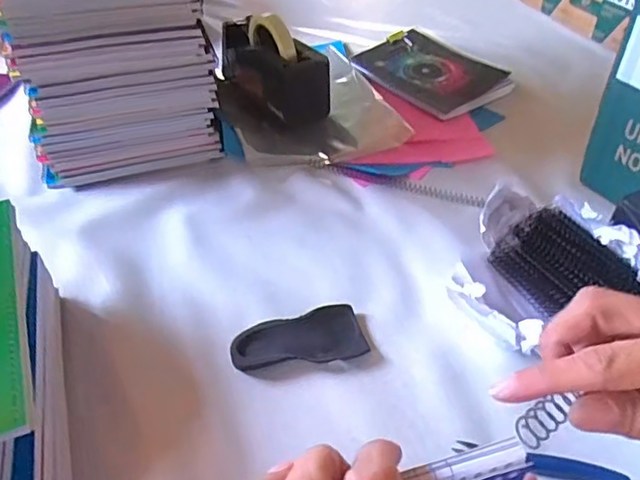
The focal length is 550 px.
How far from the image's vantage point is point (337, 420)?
1.491 ft

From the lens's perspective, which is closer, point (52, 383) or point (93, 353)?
point (52, 383)

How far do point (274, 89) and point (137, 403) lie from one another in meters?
0.453

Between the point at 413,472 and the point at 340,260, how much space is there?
39.9cm

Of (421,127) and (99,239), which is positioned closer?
(99,239)

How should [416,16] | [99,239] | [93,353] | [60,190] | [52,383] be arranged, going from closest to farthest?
[52,383] → [93,353] → [99,239] → [60,190] → [416,16]

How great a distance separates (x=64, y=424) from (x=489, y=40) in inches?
36.64

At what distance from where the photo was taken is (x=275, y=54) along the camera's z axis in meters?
0.749

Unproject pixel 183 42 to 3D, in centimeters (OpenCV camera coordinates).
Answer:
(-15.6, -22.6, 63.6)

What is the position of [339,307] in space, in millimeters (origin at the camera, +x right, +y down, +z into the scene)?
(18, 65, 527)

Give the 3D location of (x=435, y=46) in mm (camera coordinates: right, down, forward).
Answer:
(188, -316, 892)

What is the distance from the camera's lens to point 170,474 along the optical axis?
42.7cm

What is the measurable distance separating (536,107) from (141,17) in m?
0.539

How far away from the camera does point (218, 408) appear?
0.466 meters

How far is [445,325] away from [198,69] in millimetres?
411

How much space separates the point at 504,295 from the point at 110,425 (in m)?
0.374

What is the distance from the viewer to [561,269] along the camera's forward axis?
0.537m

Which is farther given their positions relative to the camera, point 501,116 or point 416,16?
point 416,16

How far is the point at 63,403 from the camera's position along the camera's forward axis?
18.37 inches

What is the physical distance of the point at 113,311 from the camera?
547mm

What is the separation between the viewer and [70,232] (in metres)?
0.613

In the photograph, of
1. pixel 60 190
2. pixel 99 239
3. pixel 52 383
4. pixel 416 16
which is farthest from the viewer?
pixel 416 16

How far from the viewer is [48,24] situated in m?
0.590
